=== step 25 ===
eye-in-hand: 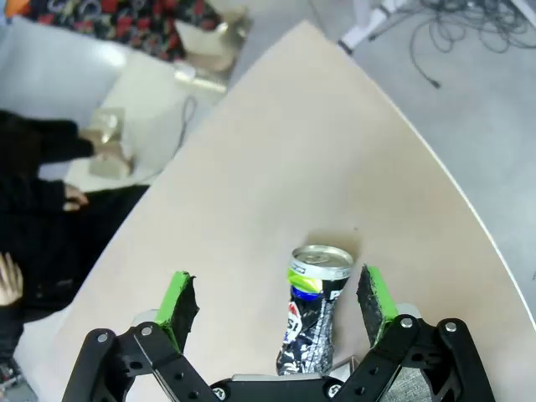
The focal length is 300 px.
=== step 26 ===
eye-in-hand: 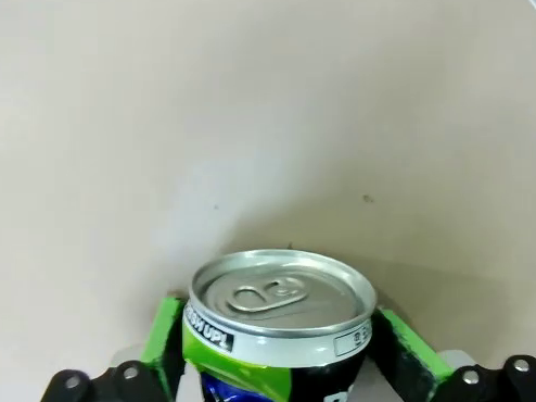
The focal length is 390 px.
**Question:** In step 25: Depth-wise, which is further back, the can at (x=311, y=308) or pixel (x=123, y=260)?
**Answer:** pixel (x=123, y=260)

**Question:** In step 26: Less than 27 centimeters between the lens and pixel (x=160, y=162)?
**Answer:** Yes.

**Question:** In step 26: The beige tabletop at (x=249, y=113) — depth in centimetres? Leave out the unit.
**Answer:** 13.7

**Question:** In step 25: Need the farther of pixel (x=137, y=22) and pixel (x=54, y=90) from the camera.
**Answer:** pixel (x=54, y=90)

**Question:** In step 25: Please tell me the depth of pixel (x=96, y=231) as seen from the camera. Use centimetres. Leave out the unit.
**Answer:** 77.3

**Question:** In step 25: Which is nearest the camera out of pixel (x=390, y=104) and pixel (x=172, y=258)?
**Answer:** pixel (x=390, y=104)

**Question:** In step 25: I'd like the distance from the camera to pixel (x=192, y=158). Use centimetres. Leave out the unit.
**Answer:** 32.9

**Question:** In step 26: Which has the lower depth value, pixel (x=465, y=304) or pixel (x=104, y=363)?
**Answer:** pixel (x=465, y=304)

